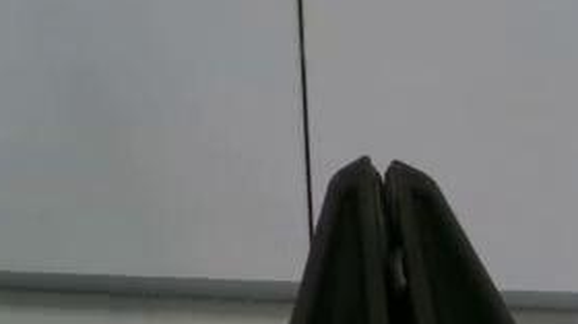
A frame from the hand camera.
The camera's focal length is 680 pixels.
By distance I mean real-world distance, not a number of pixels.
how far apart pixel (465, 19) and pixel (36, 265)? Roughly 555 mm.
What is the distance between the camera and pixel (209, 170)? Roughly 654 mm.
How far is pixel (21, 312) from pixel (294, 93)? Roughly 502 mm.
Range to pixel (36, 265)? Roughly 786 mm.
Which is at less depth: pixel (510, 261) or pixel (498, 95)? Pixel (498, 95).
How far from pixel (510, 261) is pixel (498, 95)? Roughly 234 mm.
